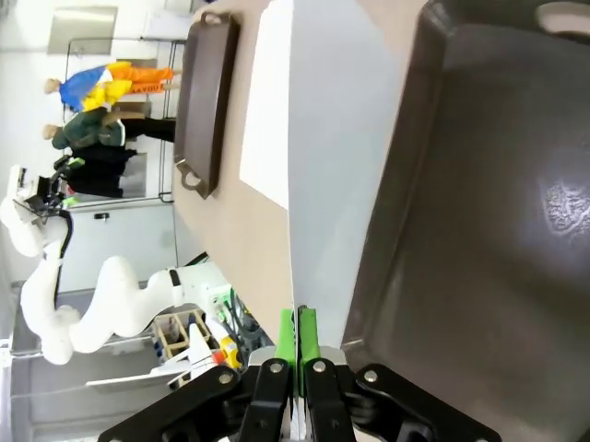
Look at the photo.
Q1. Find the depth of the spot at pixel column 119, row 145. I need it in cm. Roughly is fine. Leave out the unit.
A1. 333

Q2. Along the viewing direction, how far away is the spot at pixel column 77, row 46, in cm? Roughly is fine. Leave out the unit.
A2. 288

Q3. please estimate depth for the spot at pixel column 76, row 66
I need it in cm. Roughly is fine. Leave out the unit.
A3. 298

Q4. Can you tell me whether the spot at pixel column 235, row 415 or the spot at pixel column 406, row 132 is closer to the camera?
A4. spot at pixel column 235, row 415

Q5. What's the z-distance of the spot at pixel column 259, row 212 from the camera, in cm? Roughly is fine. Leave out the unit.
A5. 54

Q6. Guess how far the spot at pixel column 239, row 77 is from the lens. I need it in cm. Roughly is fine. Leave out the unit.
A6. 56

